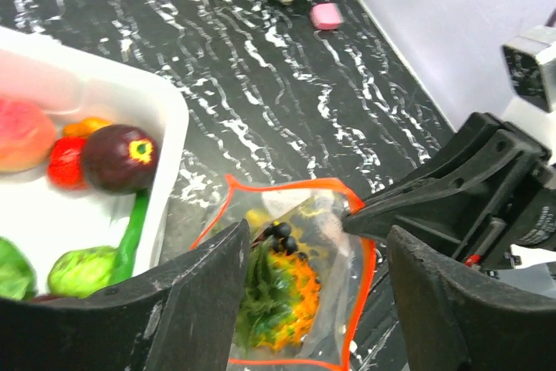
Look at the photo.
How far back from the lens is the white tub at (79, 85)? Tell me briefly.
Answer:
It's roughly 317 millimeters from the lens.
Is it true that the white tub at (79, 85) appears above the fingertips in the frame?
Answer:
Yes.
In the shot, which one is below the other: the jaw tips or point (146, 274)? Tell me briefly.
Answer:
Point (146, 274) appears below the jaw tips in the shot.
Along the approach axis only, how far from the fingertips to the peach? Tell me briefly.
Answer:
I'd say 170 millimeters.
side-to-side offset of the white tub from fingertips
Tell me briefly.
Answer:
Probably 231 millimeters to the left.
